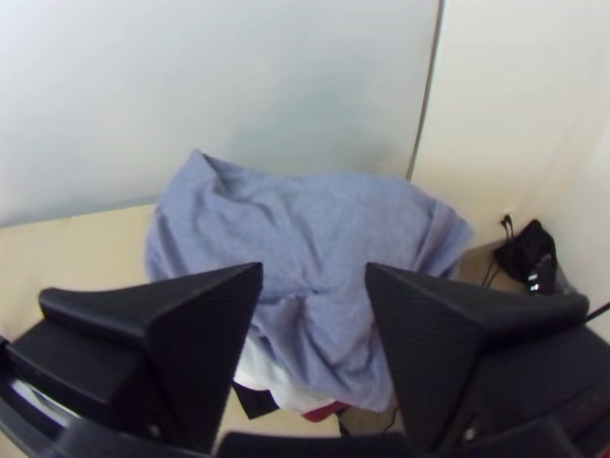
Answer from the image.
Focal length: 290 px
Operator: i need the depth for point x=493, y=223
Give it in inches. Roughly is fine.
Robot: Looks like 41 in.
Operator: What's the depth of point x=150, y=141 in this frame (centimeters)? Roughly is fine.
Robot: I'd say 50 cm.
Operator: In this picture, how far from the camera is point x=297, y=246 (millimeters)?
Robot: I'd say 227 mm.
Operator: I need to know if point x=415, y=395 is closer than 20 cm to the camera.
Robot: yes
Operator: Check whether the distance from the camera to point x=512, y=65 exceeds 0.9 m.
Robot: no
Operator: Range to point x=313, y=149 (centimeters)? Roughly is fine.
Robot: Its depth is about 59 cm.
